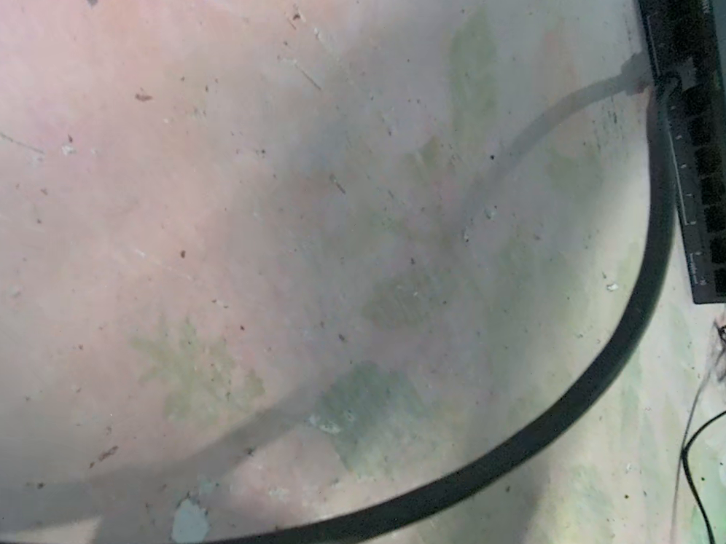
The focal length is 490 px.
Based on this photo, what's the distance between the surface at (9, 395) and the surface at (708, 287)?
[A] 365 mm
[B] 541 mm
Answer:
A
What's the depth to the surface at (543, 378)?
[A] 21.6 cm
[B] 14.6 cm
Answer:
A
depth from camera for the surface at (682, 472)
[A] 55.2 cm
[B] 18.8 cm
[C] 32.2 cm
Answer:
C
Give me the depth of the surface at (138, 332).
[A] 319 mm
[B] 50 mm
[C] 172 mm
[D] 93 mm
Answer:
D
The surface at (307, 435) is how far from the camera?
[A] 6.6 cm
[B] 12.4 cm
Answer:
B
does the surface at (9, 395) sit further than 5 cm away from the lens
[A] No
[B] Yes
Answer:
B
